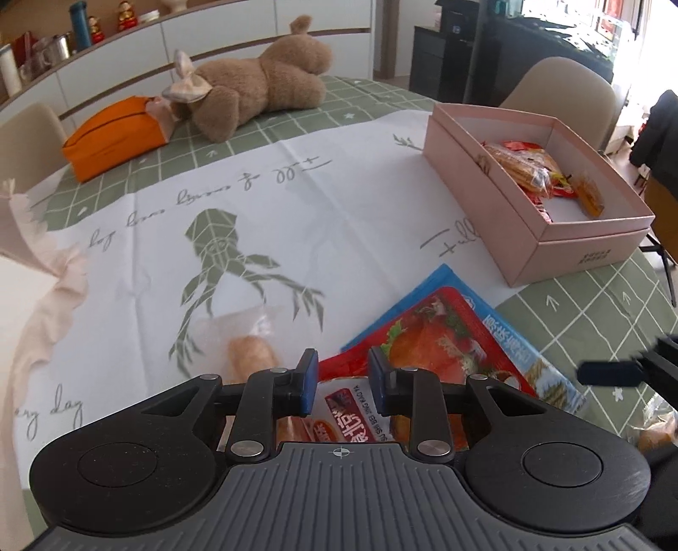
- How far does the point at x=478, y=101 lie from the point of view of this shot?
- around 77.0 inches
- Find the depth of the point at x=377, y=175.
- around 12.2 inches
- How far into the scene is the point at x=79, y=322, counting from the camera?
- around 8.0 inches
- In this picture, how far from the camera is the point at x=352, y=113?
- around 16.1 inches
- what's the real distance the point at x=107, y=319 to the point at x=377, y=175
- around 11.2 inches
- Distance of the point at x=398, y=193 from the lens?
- around 11.5 inches
